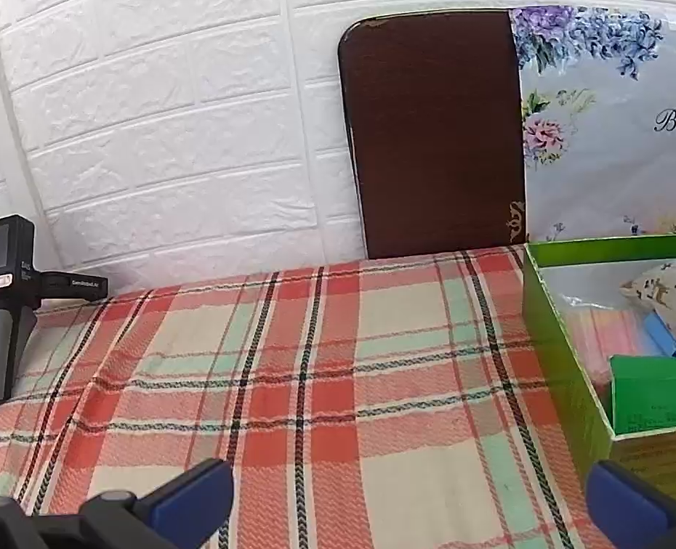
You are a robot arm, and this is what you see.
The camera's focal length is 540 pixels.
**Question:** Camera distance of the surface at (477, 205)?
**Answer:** Approx. 550 mm.

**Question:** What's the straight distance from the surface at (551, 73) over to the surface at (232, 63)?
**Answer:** Approx. 310 mm.

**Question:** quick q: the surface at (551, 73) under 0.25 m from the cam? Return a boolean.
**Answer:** False

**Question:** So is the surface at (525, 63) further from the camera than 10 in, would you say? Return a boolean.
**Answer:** True

